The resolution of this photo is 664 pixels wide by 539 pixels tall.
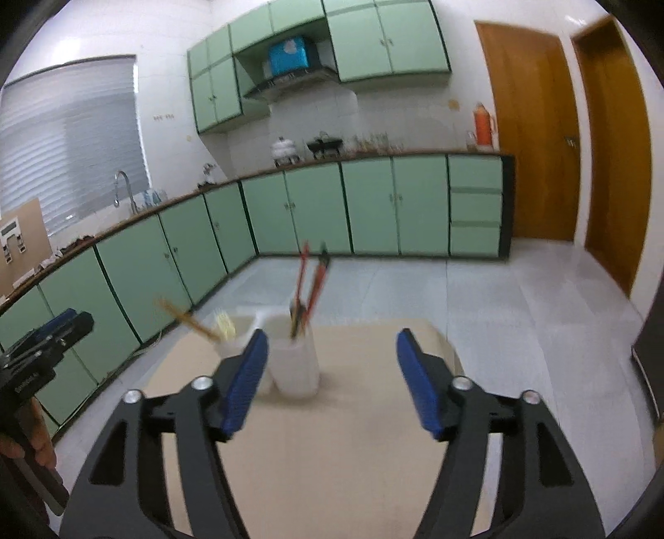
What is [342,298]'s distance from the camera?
1.53 m

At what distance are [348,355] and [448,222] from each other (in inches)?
57.93

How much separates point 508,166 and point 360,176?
1.03 metres

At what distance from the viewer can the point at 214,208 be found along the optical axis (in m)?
1.80

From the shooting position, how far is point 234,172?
261.8cm

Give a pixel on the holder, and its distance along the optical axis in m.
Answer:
[291,361], 0.327 m

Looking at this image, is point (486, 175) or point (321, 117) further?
point (321, 117)

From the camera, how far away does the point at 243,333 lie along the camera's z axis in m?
0.37

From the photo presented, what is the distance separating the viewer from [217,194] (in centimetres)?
183.0

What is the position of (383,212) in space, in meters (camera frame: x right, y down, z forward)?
(0.353, -0.415, 1.740)

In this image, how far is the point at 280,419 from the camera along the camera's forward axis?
0.33 meters

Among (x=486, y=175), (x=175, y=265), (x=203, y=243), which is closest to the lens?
(x=486, y=175)

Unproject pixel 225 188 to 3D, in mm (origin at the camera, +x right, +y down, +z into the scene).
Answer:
(-894, -695, 1911)

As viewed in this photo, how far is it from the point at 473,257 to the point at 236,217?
193.0 cm

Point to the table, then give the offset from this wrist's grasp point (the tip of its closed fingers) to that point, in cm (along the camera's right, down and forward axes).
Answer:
[332, 456], offset (-0.2, 20.1, 13.5)

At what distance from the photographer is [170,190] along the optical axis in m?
1.89

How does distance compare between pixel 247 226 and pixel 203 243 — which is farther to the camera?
pixel 247 226

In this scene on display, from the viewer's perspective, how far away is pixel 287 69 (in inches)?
63.69

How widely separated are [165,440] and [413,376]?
428 millimetres
